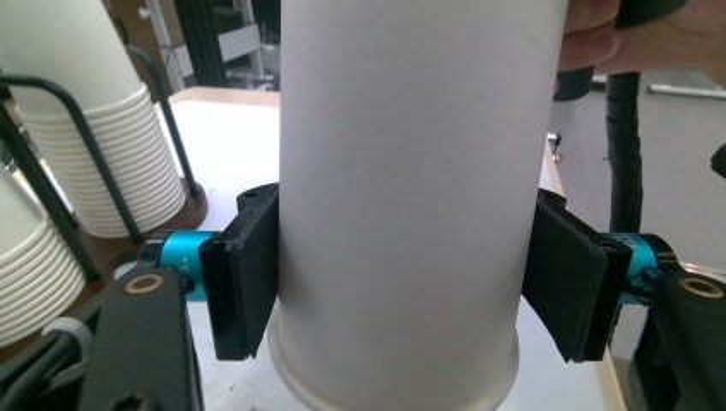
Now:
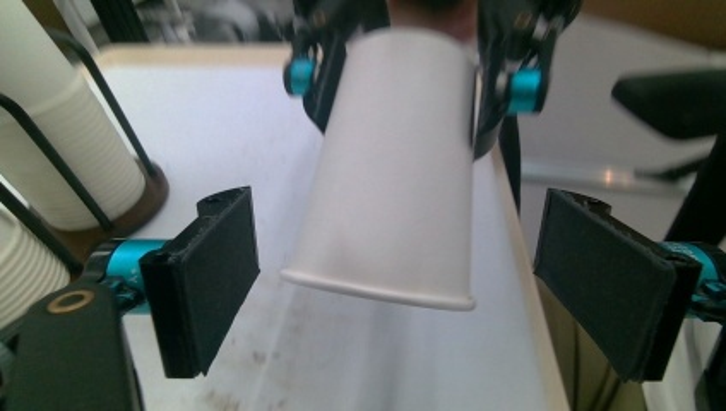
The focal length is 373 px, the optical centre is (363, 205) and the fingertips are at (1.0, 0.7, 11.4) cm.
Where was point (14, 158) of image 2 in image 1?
[64, 156]
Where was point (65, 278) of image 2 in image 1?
[82, 286]
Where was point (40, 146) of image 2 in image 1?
[88, 146]
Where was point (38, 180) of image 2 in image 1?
[81, 180]
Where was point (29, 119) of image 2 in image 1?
[83, 117]
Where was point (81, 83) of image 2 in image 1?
[144, 96]
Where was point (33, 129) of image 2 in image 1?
[85, 128]
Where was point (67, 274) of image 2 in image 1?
[84, 283]
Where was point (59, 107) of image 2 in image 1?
[116, 113]
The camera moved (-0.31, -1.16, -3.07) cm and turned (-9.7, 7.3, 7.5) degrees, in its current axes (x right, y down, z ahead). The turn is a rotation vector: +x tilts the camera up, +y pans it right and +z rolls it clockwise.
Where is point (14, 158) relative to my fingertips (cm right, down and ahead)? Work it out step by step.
Match in image 1: (64, 156)
Lens distortion: small
Corrected for the turn = (64, 156) rotated by (9.7, -7.3, -7.5) degrees = (-44, 129)
Parallax in x = -44 − 14 = -58 px
Pixels from centre = -44 − 363 = -407 px
Depth = (focal length × move right − pixels from centre × move ahead) / parallax = (373 × (-0.31) − (-407) × (-3.07)) / (-58) = (-115.63 − 1249.49) / (-58) = -1365.12 / (-58) = 23.5 cm
Right of the camera ≈ -22.2 cm
Down from the camera ≈ -3.0 cm
From the fingertips = (right, down, depth) − fingertips = (-22.2, -3.0, 23.5) − (1.0, 0.7, 11.4) = (-23.2, -3.7, 12.1) cm
Between the fingers? no
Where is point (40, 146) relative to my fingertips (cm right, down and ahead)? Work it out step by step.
Match in image 1: (88, 146)
Lens distortion: small
Corrected for the turn = (88, 146) rotated by (9.7, -7.3, -7.5) degrees = (-17, 114)
Parallax in x = -17 − 40 = -57 px
Pixels from centre = -17 − 363 = -380 px
Depth = (focal length × move right − pixels from centre × move ahead) / parallax = (373 × (-0.31) − (-380) × (-3.07)) / (-57) = (-115.63 − 1166.6) / (-57) = -1282.23 / (-57) = 22.5 cm
Right of the camera ≈ -19.7 cm
Down from the camera ≈ -3.6 cm
From the fingertips = (right, down, depth) − fingertips = (-19.7, -3.6, 22.5) − (1.0, 0.7, 11.4) = (-20.7, -4.3, 11.1) cm
Between the fingers? no
